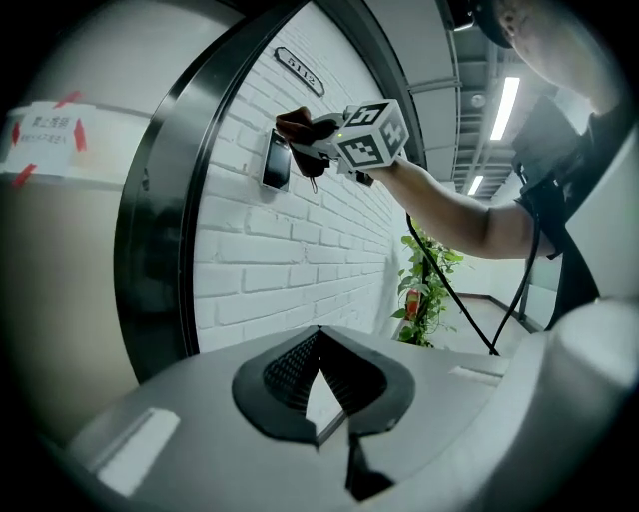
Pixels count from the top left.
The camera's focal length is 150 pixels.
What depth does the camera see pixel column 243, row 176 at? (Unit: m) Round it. Looks like 0.29 m.
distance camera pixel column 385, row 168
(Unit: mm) Roughly 228 mm.
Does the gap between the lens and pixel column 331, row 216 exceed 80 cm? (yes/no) No
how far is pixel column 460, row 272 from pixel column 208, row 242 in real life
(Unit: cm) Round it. That's roughly 445 cm.
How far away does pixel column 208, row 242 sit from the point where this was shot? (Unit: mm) It's about 246 mm away.
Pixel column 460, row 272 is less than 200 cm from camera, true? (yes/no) No
